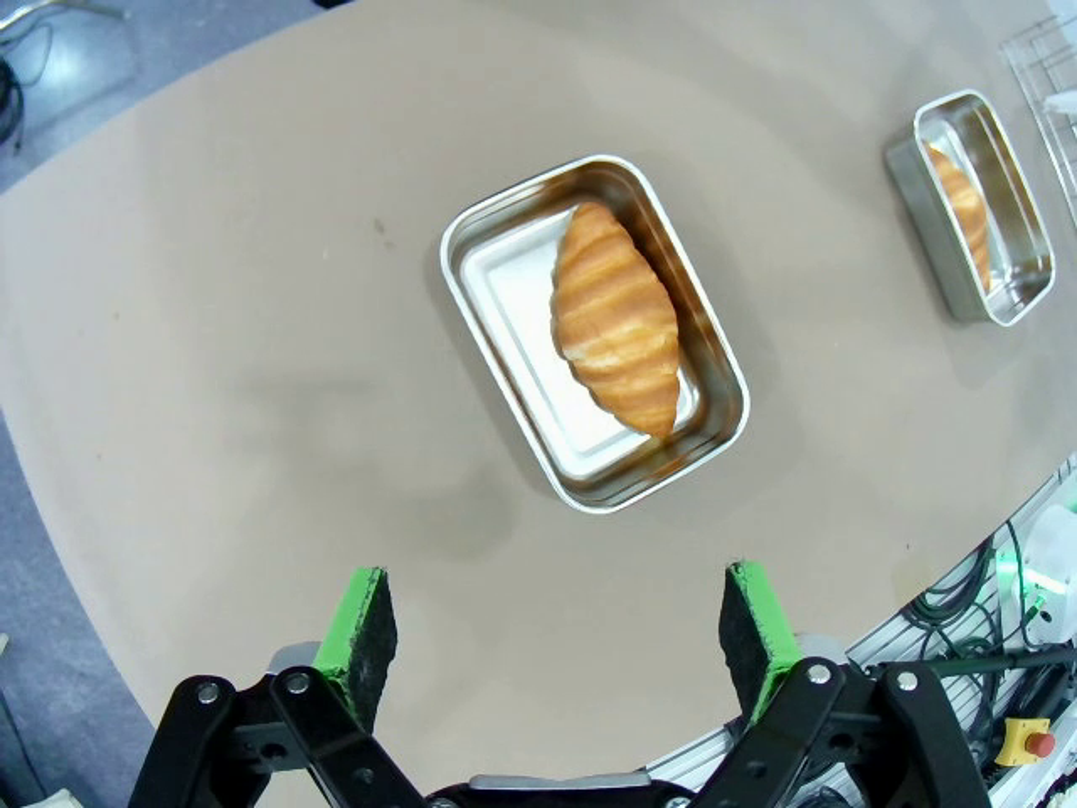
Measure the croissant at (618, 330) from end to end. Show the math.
True size: about 12.4 cm
Edges: (561, 244), (676, 416)
Size in pixels = sqrt((676 - 561)^2 + (416 - 244)^2) = 207 px
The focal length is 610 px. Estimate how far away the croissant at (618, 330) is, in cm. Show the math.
Distance from the camera = focal length * true size / size in pixels = 610 * 12.4 / 207 = 36.5 cm
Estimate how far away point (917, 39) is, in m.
0.409
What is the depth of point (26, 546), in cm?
106.1
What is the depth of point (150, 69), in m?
1.056
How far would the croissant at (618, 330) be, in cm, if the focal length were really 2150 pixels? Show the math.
Distance from the camera = focal length * true size / size in pixels = 2150 * 12.4 / 207 = 128.8 cm
